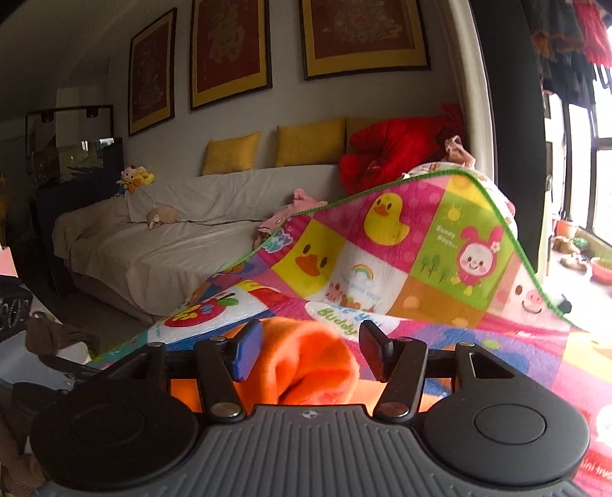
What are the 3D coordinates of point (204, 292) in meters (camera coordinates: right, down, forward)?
(-0.292, 0.093, 0.759)

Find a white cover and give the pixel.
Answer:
(191, 237)

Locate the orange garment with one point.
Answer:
[306, 363]

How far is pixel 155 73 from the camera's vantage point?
179.0cm

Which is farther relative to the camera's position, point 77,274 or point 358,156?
point 77,274

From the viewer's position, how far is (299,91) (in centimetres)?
143.5

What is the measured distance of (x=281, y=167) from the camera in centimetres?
142.8

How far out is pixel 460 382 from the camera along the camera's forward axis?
0.212ft

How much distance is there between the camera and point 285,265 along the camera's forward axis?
33.29 inches

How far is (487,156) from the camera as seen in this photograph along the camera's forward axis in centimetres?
79.3

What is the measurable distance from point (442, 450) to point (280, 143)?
1598 mm

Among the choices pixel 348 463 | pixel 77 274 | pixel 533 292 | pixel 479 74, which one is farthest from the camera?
pixel 77 274

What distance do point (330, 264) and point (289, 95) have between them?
1215mm

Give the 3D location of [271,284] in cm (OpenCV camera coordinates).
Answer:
(-10.4, 7.0, 78.3)

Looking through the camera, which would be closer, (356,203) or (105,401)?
(105,401)

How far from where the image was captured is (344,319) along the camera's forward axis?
40.1 centimetres

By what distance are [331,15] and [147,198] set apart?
5.857ft

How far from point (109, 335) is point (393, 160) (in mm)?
1626

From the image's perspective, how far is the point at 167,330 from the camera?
40.7 centimetres
